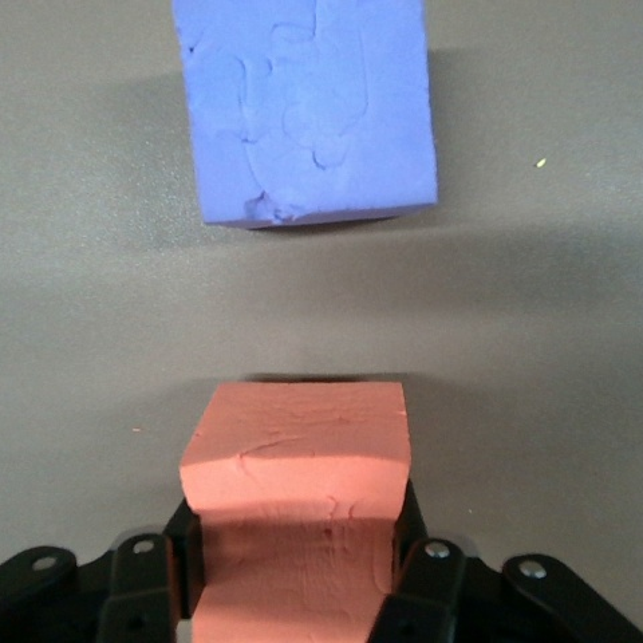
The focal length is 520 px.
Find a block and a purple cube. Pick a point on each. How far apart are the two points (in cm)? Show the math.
Block: pixel (298, 449), depth ≈ 13.5 cm
Purple cube: pixel (306, 113), depth ≈ 13.0 cm
Gap in the image plane ≈ 8.5 cm
Depth gap = 13.5 − 13.0 = 0.5 cm
Distance = √(gap in the image plane² + depth gap²) = √(8.5² + 0.5²) = 8.5 cm
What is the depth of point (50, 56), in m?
0.183
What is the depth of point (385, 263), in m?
0.194
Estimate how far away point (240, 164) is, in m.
0.131
